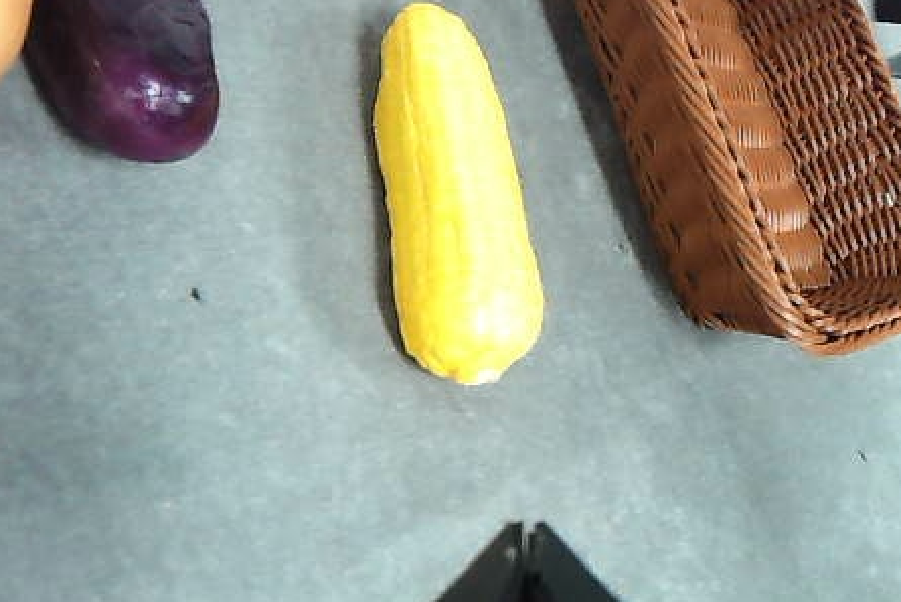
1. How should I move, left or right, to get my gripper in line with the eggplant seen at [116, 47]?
Left
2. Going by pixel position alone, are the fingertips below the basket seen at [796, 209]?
Yes
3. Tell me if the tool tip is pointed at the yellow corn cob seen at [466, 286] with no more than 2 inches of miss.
Yes
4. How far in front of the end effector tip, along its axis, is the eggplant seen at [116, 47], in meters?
0.118 meters
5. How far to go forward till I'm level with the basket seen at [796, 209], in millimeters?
372 millimeters
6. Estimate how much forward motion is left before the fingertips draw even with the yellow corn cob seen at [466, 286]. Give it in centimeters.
15.0 centimeters
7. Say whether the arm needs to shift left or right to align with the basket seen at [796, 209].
Right
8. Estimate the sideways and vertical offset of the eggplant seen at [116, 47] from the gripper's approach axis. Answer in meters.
0.098 meters to the left and 0.066 meters up
